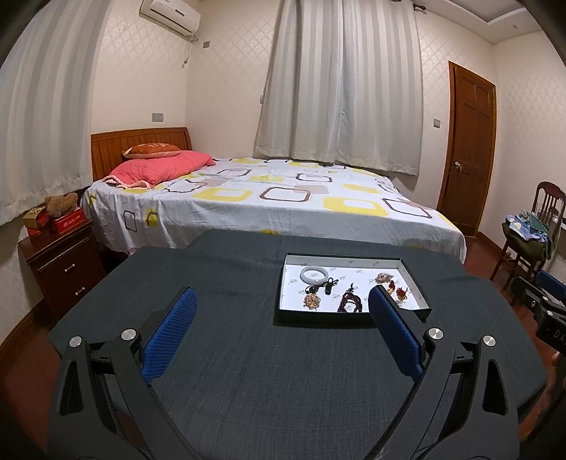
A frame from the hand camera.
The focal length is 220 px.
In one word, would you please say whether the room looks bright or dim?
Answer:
Bright
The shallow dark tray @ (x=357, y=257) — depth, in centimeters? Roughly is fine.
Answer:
~56 cm
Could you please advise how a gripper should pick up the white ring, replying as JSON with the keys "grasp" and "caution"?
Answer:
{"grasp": "close the jaws gently across the rim of the ring", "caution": "avoid catching the small items lying beside it"}
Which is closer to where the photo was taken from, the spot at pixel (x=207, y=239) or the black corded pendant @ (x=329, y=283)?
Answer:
The black corded pendant @ (x=329, y=283)
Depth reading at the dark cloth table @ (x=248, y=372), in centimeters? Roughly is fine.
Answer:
~29 cm
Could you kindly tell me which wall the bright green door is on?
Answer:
The door is actually brown, and it is on the right side of the room beyond the bed.
